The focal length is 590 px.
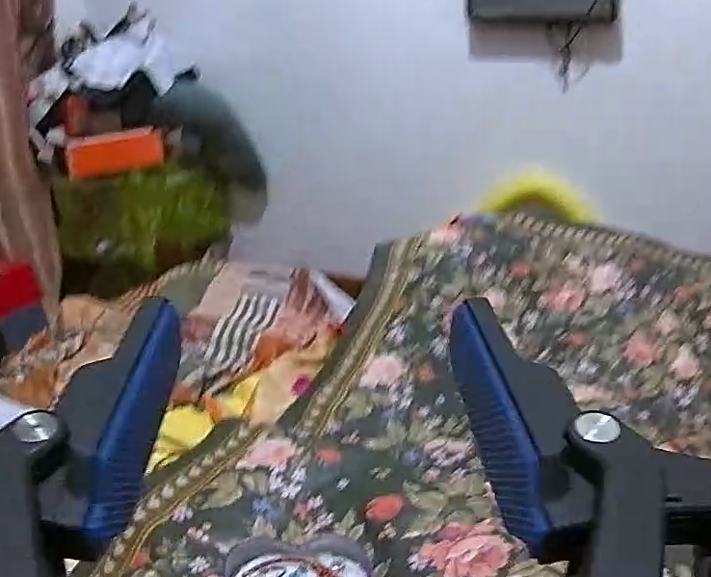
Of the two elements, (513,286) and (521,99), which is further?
(521,99)

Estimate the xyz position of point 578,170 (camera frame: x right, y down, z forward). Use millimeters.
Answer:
(602, -296, 1501)

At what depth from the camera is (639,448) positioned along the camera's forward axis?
7.9cm

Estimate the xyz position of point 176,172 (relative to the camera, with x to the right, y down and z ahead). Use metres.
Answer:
(-0.536, -0.338, 1.710)

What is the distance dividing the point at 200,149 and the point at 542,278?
1.220 metres

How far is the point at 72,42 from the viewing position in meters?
1.638

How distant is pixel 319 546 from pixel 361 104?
57.38 inches

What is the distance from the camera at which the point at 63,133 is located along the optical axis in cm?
161.8

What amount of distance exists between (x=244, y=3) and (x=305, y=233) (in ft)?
2.528

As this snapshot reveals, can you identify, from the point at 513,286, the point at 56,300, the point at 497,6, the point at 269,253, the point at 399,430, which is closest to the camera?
the point at 399,430

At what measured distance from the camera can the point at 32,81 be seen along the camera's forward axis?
1789 millimetres

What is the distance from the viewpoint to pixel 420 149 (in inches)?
65.47

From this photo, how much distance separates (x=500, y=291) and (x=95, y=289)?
143.7cm

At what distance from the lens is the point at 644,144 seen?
139.7 cm

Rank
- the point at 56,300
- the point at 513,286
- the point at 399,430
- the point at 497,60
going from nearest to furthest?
1. the point at 399,430
2. the point at 513,286
3. the point at 497,60
4. the point at 56,300

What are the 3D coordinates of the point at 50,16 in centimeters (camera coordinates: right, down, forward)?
(-113.3, -96.7, 182.8)

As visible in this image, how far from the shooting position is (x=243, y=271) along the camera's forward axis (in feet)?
4.257

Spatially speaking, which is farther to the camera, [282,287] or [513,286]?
[282,287]

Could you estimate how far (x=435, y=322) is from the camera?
792 mm

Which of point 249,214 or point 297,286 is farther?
point 249,214

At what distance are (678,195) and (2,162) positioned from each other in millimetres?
1998

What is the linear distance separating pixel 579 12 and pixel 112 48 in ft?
4.402

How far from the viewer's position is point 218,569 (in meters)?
0.406
